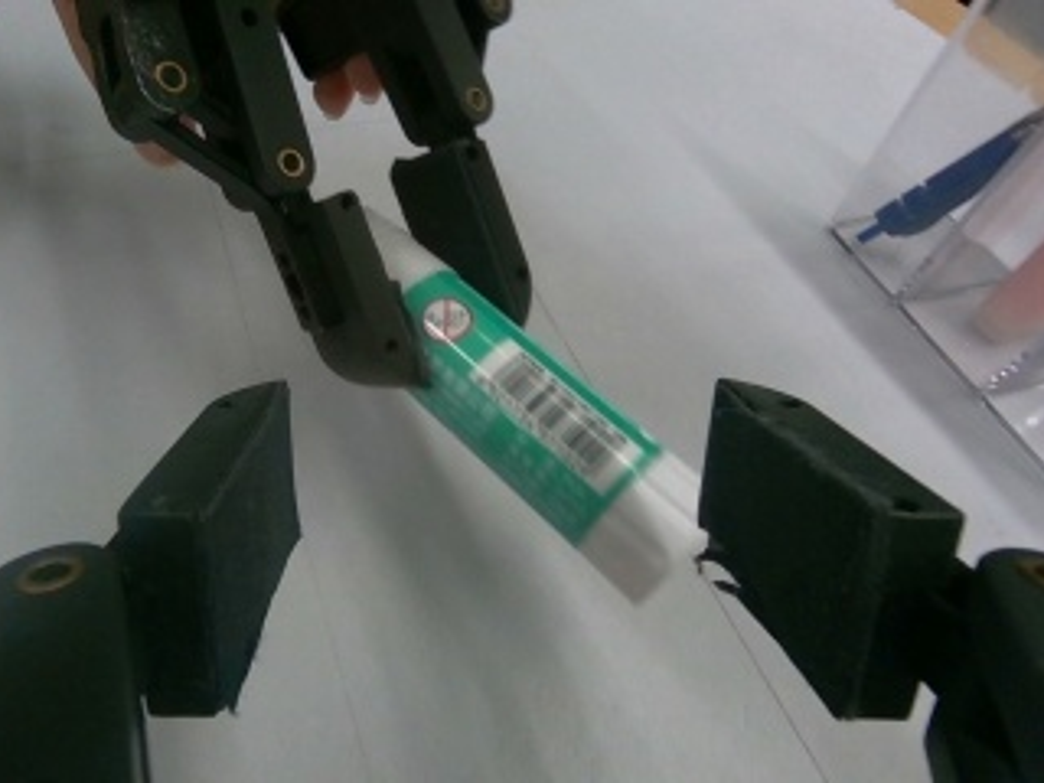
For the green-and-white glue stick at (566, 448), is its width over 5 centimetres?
No
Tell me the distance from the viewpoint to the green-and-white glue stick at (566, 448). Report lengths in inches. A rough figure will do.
5
